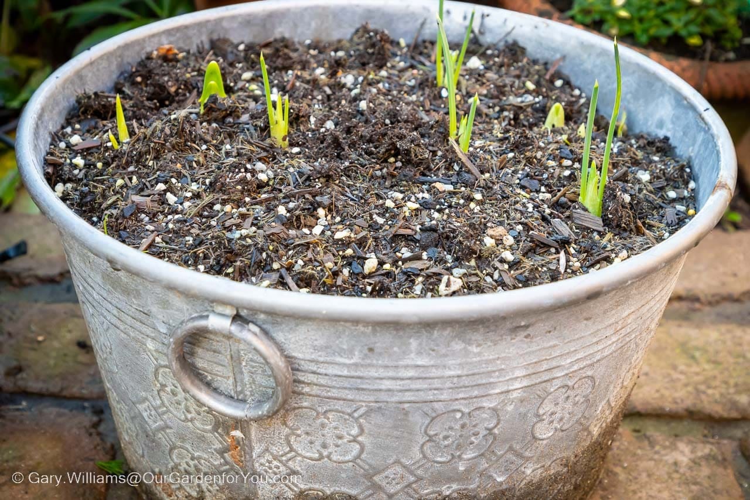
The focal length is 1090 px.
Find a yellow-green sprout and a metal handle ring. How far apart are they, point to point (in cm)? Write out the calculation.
Yellow-green sprout: at (590, 170), depth ≈ 60.6 cm
Metal handle ring: at (246, 337), depth ≈ 51.3 cm
Gap across the image ≈ 19.9 cm
Depth gap = 60.6 - 51.3 = 9.3 cm
Straight-line distance = √(gap across the image² + depth gap²) = √(19.9² + 9.3²) = 22.0 cm
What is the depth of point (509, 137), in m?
0.674
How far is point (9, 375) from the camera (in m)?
0.773
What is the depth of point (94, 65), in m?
0.690
